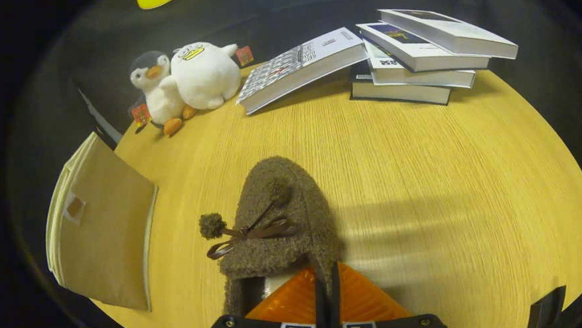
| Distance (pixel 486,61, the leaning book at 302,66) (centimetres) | 29.9 |
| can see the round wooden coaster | false |
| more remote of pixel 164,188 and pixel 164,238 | pixel 164,188 |
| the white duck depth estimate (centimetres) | 41.1 |
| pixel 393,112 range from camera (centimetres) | 29.0 |
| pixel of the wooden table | 442,198 |
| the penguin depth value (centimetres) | 41.1 |
